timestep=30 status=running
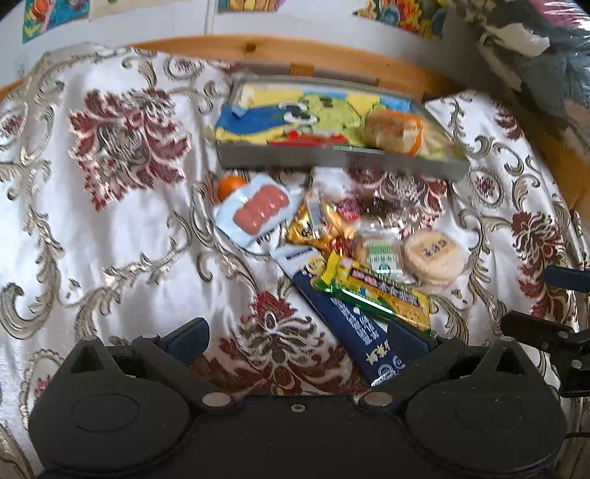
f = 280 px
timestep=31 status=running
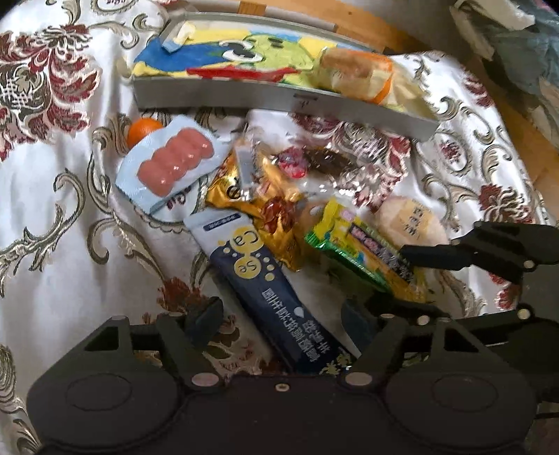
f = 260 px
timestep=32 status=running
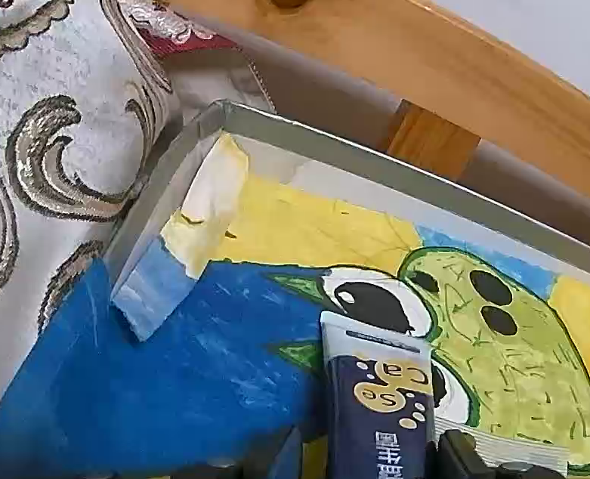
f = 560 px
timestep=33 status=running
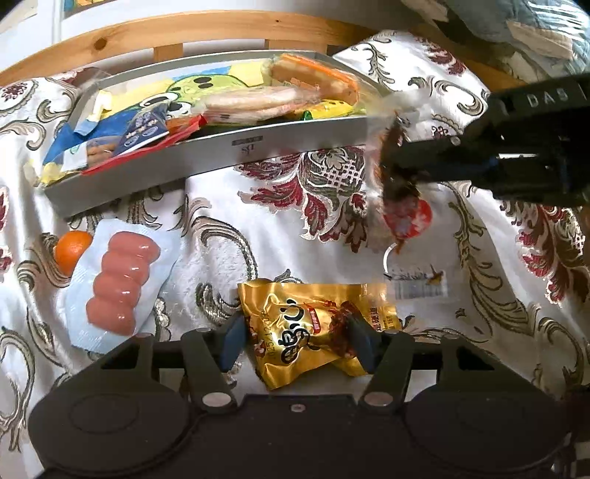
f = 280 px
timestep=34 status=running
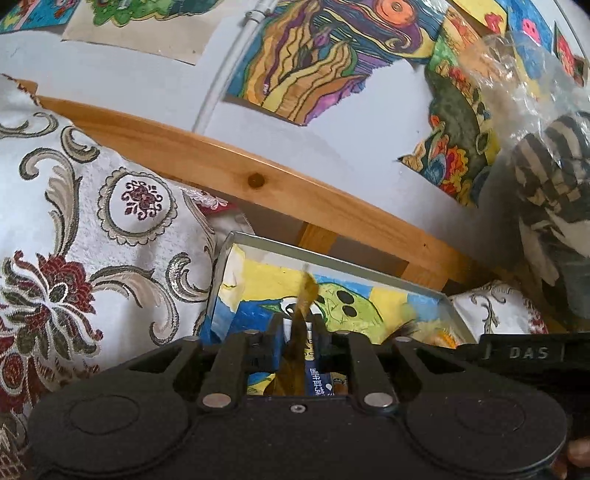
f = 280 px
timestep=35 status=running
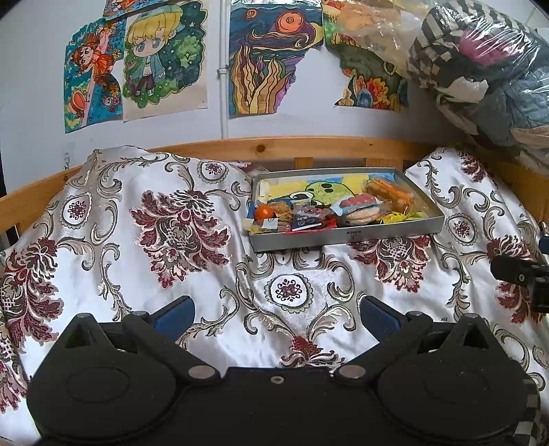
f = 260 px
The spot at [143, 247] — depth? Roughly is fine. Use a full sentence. Seen from the camera, the spot at [143, 247] lies at a depth of 322 mm.
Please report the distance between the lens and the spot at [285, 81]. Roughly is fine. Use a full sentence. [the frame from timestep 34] The image puts the spot at [285, 81] at a depth of 329 mm.
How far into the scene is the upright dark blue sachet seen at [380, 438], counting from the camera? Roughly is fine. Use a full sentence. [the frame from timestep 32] The z-distance from the camera to the upright dark blue sachet seen at [380, 438] is 143 mm.
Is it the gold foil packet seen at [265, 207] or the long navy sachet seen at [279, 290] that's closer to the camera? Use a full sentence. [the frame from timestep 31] Between the gold foil packet seen at [265, 207] and the long navy sachet seen at [279, 290], the one closer to the camera is the long navy sachet.
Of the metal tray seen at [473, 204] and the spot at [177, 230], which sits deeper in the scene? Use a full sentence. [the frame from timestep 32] Of the metal tray seen at [473, 204] and the spot at [177, 230], the one farther from the camera is the metal tray seen at [473, 204].
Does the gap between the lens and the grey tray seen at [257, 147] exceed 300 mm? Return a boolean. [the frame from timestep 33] False
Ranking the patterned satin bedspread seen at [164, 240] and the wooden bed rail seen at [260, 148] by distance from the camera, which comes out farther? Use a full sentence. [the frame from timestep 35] Given the patterned satin bedspread seen at [164, 240] and the wooden bed rail seen at [260, 148], the farther one from the lens is the wooden bed rail.
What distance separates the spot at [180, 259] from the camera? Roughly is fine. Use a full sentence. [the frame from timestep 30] The distance from the camera to the spot at [180, 259] is 232 mm.
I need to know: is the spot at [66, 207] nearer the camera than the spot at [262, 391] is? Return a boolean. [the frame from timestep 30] False
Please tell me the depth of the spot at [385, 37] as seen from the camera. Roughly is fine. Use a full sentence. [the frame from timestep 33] The spot at [385, 37] is at a depth of 341 mm.
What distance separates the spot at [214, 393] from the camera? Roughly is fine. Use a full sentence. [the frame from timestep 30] From where the picture was taken, the spot at [214, 393] is about 61 mm away.
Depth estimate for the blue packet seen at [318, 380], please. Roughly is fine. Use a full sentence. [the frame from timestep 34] The camera sees the blue packet seen at [318, 380] at a depth of 194 mm.
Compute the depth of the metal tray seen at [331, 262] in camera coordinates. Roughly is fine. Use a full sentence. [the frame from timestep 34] The distance between the camera and the metal tray seen at [331, 262] comes out to 354 mm.
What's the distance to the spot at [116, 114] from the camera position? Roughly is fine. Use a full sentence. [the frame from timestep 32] Measured from the camera, the spot at [116, 114] is 178 mm away.
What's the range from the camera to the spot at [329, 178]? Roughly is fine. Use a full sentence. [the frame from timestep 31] The camera sees the spot at [329, 178] at a depth of 229 mm.
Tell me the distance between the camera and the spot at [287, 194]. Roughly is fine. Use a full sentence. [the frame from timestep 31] The distance between the lens and the spot at [287, 194] is 203 mm.
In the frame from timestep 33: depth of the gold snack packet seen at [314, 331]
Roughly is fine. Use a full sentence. The gold snack packet seen at [314, 331] is at a depth of 131 mm.
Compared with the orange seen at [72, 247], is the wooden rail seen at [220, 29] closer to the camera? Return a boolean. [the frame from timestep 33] False
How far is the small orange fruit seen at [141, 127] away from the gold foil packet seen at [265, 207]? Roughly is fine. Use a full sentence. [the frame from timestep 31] The Euclidean distance from the small orange fruit seen at [141, 127] to the gold foil packet seen at [265, 207] measures 125 mm.
